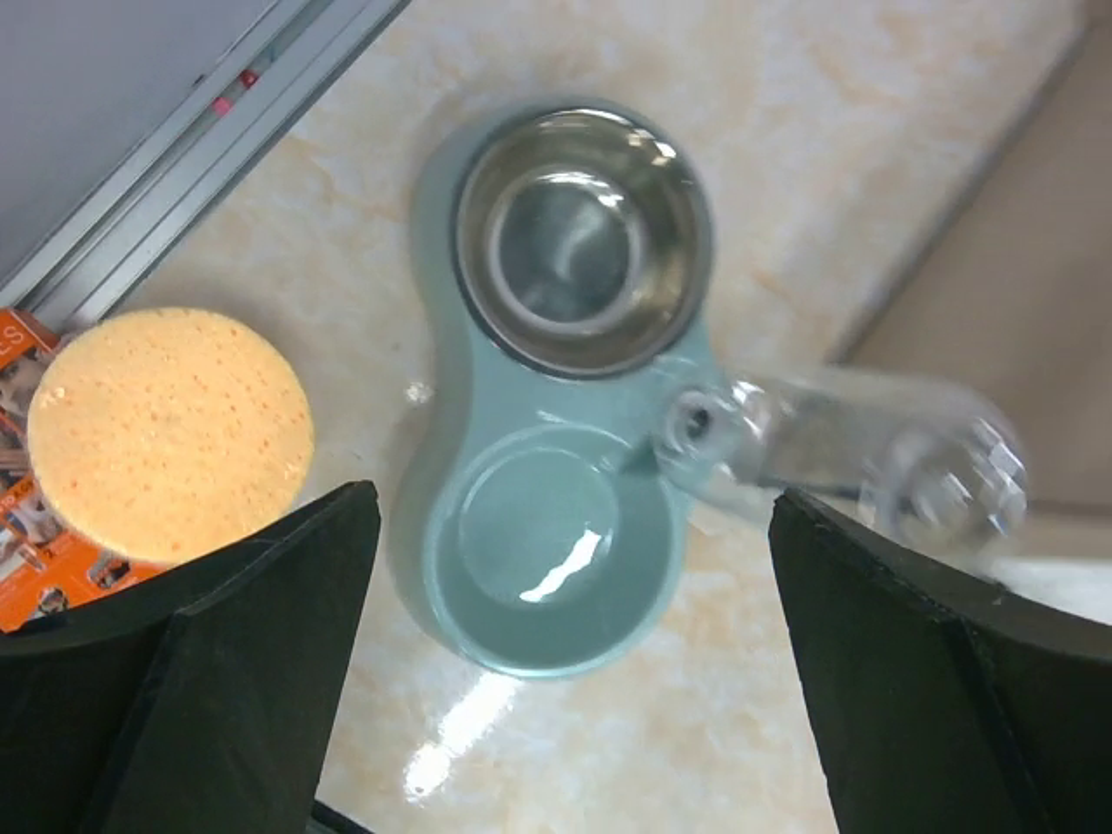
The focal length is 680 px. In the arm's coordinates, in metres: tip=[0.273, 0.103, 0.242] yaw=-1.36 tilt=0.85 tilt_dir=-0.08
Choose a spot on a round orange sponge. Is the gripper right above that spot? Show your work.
Round orange sponge: at (171, 431)
Going straight down, the gripper lands at: (454, 436)
Offset right in the picture ≈ -0.117 m
Offset up in the picture ≈ 0.007 m
Picture right, in the arm's axes = (cos(yaw), sin(yaw)) = (cos(-1.36), sin(-1.36)) = (0.209, -0.978)
Picture up, in the arm's axes = (-sin(yaw), cos(yaw)) = (0.978, 0.209)
Move = offset right × picture right + offset up × picture up = -0.117 × (0.209, -0.978) + 0.007 × (0.978, 0.209) = (-0.018, 0.116) m
Goal = tip + move = (0.273, 0.103) + (-0.018, 0.116) = (0.255, 0.219) m
Length of the move = √((-0.018)² + 0.116²) = 0.117 m
Lined up (within 0.02 m)? 0.117 ≥ 0.02, so no
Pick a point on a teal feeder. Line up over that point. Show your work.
Teal feeder: at (678, 400)
Going straight down, the gripper lands at: (454, 436)
Offset right in the picture ≈ 0.111 m
Offset up in the picture ≈ 0.016 m
Picture right, in the arm's axes = (cos(yaw), sin(yaw)) = (cos(-1.36), sin(-1.36)) = (0.209, -0.978)
Picture up, in the arm's axes = (-sin(yaw), cos(yaw)) = (0.978, 0.209)
Move = offset right × picture right + offset up × picture up = 0.111 × (0.209, -0.978) + 0.016 × (0.978, 0.209) = (0.039, -0.105) m
Goal = tip + move = (0.273, 0.103) + (0.039, -0.105) = (0.312, -0.002) m
Length of the move = √(0.039² + (-0.105)²) = 0.112 m
Lined up to begin with (within 0.02 m)? 0.112 ≥ 0.02, so no
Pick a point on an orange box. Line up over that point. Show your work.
Orange box: at (35, 556)
Going straight down, the gripper lands at: (454, 436)
Offset right in the picture ≈ -0.182 m
Offset up in the picture ≈ -0.050 m
Picture right, in the arm's axes = (cos(yaw), sin(yaw)) = (cos(-1.36), sin(-1.36)) = (0.209, -0.978)
Picture up, in the arm's axes = (-sin(yaw), cos(yaw)) = (0.978, 0.209)
Move = offset right × picture right + offset up × picture up = -0.182 × (0.209, -0.978) + (-0.050) × (0.978, 0.209) = (-0.087, 0.168) m
Goal = tip + move = (0.273, 0.103) + (-0.087, 0.168) = (0.186, 0.271) m
Length of the move = √((-0.087)² + 0.168²) = 0.189 m
Lined up to begin with (within 0.02 m)? 0.189 ≥ 0.02, so no
